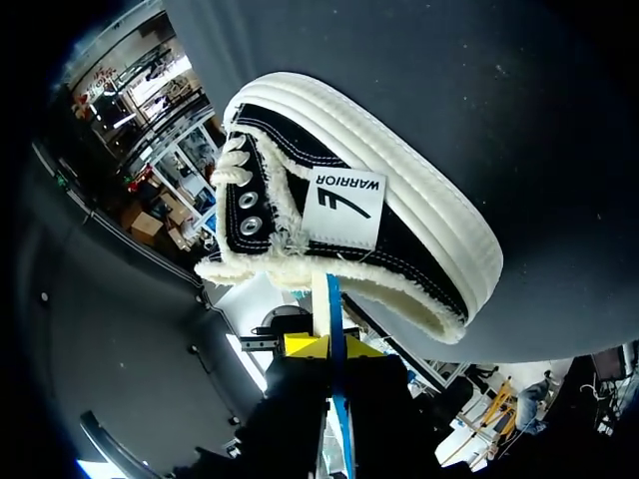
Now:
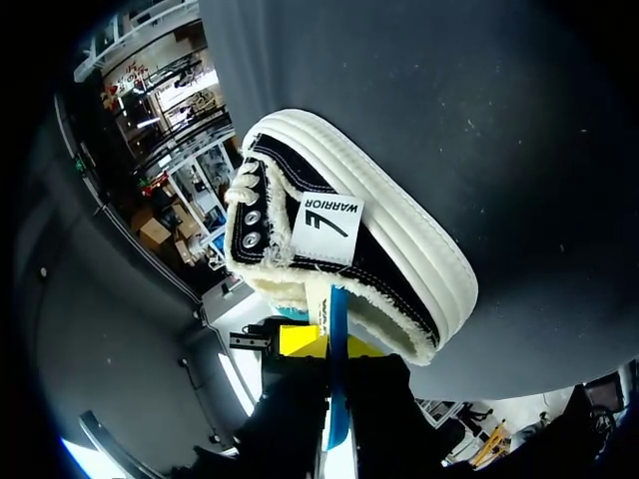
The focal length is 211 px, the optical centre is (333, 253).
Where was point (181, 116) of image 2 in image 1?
[157, 106]
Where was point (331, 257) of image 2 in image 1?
[352, 242]
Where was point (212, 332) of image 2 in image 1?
[216, 313]
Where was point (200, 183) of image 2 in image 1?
[185, 167]
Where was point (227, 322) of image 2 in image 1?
[231, 300]
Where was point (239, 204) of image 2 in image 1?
[229, 185]
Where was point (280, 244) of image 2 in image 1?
[289, 229]
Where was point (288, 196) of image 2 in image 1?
[288, 172]
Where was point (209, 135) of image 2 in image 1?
[188, 119]
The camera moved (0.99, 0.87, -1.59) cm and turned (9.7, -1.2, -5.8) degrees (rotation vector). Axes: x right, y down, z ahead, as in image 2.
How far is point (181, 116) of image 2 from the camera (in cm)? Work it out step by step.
Match in image 1: (157, 106)
Lens distortion: too large to triangulate
Estimated depth ≈ 272.1 cm
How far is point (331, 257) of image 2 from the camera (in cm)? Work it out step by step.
Match in image 1: (352, 242)
Lens distortion: small
Without the rotation = (352, 242) rotated by (-9.7, 1.2, 5.8) degrees = (356, 280)
Shift in x = 356 - 331 = 25 px
Pixels from centre = 356 - 333 = 23 px
Depth = (focal length · move right - pixels from centre · move ahead) / shift = (211 · 0.99 - 23 · (-1.59)) / 25 = (208.89 - (-36.57)) / 25 = 245.46 / 25 = 9.8 cm
